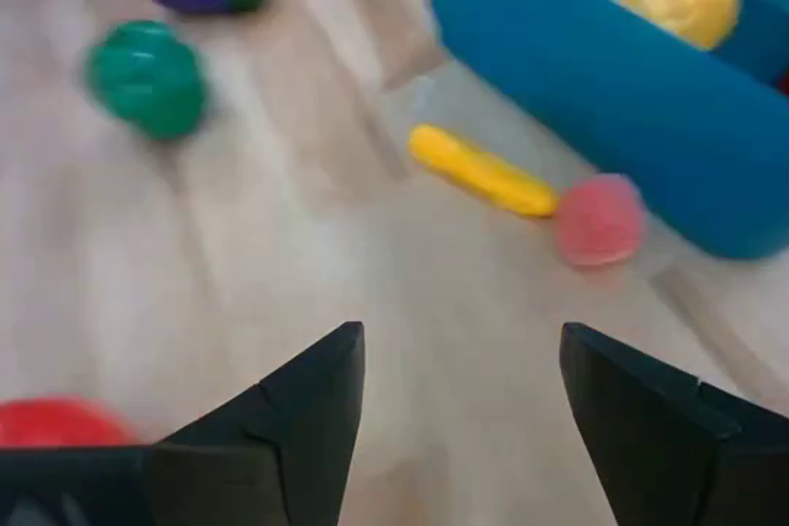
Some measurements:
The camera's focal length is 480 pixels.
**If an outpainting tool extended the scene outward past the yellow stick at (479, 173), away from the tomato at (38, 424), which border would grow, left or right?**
right

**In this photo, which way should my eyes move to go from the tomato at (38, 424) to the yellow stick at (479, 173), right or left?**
right

